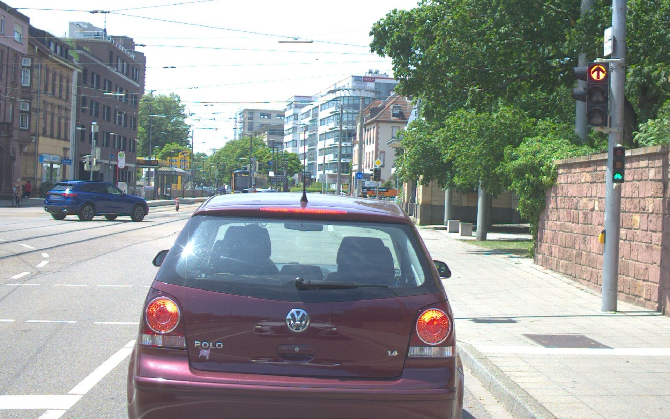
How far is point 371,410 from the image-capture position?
5.33m

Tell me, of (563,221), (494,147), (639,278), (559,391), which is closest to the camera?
(559,391)

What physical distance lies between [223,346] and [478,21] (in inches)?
830

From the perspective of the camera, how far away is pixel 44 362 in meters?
9.85

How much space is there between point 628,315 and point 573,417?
7582 mm

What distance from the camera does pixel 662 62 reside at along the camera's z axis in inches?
863

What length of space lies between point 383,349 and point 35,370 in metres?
4.90

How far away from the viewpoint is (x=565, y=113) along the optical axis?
4082 cm

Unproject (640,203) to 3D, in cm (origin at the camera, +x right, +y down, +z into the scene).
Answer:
(429, -3, 1668)

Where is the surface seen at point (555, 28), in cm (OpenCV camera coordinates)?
(489, -388, 2633)

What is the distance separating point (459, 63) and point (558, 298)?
32.8 feet

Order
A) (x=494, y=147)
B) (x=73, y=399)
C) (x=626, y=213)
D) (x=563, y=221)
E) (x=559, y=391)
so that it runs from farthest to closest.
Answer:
(x=494, y=147), (x=563, y=221), (x=626, y=213), (x=559, y=391), (x=73, y=399)

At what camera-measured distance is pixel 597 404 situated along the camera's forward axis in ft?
27.0

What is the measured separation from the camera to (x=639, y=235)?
16.8 m

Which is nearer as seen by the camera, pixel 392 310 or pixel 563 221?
pixel 392 310

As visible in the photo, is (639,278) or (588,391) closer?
(588,391)

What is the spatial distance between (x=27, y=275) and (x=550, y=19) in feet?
39.4

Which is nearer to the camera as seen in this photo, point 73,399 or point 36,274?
point 73,399

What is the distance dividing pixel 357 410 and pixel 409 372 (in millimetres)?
329

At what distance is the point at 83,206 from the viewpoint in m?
48.2

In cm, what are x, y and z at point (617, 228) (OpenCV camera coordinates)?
(430, 34, 1805)

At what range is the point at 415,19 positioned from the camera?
26842mm

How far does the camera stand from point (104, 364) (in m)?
9.83
